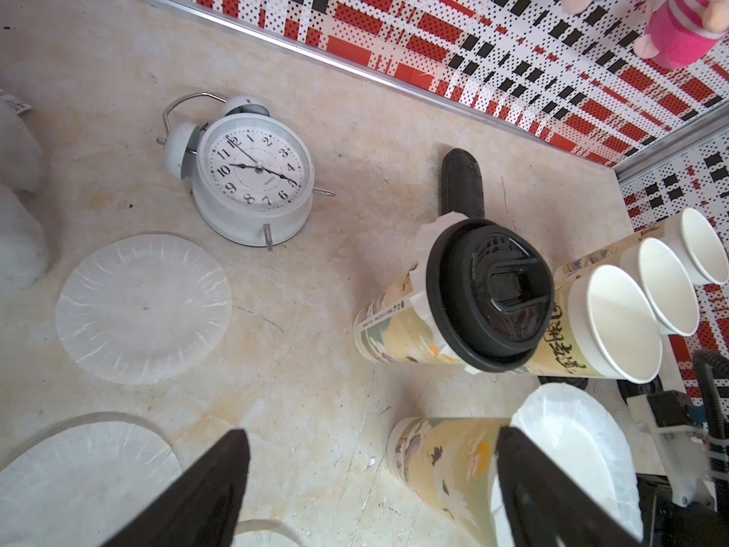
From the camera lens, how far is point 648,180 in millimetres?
679

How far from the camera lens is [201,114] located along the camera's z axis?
33.3 centimetres

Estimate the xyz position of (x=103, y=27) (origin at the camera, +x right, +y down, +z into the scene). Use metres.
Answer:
(-0.269, -0.237, 0.320)

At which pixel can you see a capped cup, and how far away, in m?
(393,327), 0.234 m

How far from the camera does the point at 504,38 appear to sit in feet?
1.516

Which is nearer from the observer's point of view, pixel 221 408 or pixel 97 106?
pixel 221 408

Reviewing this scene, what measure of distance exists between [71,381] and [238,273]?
139 millimetres

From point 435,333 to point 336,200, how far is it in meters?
0.233

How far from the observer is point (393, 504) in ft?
0.968

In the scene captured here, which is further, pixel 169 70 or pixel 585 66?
pixel 585 66

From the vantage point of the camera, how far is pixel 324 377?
304 mm

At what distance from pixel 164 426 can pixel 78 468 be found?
2.05 inches

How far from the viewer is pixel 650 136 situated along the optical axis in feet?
2.079

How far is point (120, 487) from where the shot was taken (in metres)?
0.227

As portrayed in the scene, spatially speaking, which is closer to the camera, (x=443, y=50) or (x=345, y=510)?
(x=345, y=510)

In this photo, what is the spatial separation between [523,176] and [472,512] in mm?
504

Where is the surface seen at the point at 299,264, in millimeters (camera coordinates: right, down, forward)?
(-69, -9, 327)

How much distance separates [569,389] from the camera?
183 mm
